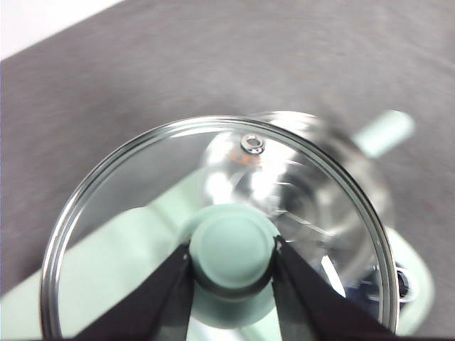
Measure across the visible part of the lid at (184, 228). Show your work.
Real size ≈ 15.5 cm
Edge pixels: (55, 228), (382, 228)
Size in pixels = 382 − 55 = 327 px
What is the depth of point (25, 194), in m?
0.385
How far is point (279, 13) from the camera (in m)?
0.534
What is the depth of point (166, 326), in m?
0.086
